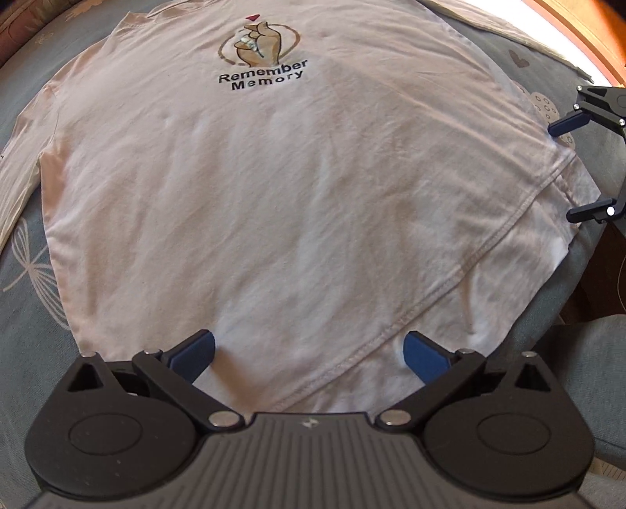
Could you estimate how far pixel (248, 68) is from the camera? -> Pixel (248, 68) sits about 20.0 centimeters away.
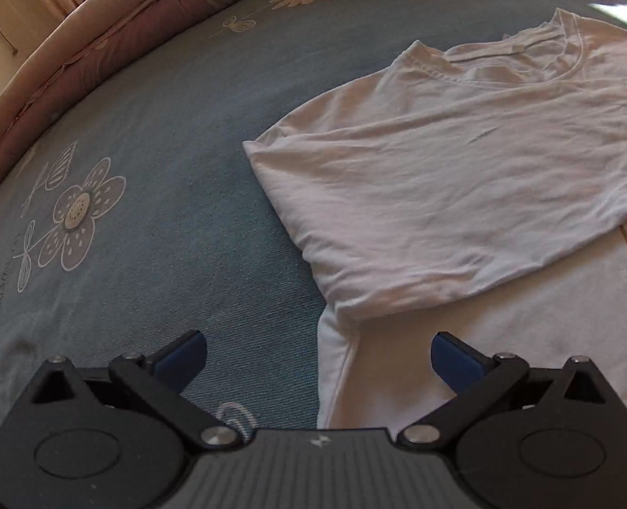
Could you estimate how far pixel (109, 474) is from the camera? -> Pixel (109, 474) sits about 4.3 centimeters away.
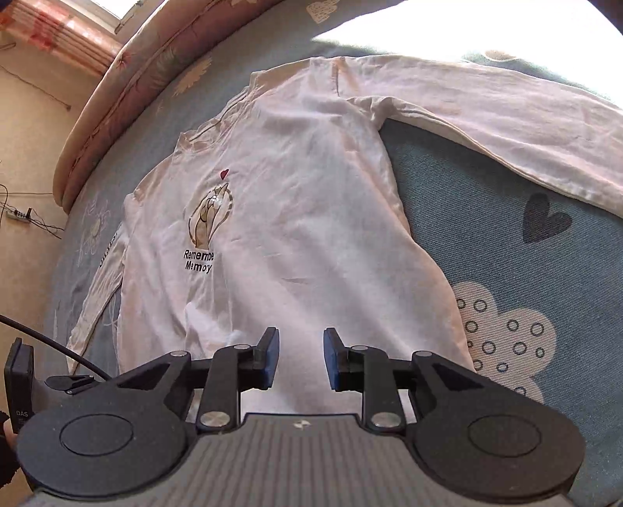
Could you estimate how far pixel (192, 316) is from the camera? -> Pixel (192, 316) sits about 29.4 centimeters away.
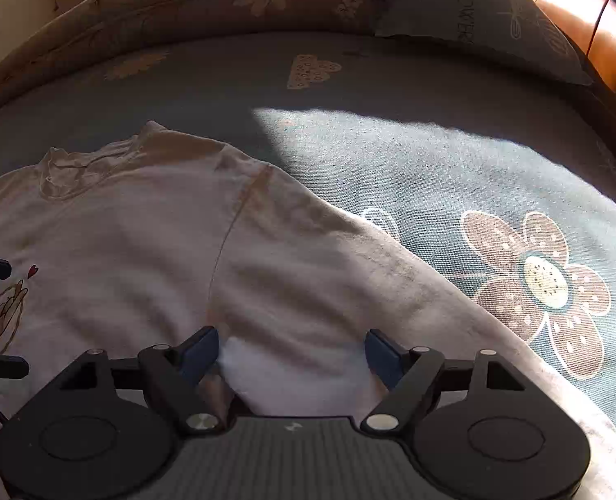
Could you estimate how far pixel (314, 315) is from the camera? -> Pixel (314, 315) sits about 16.1 centimeters away.
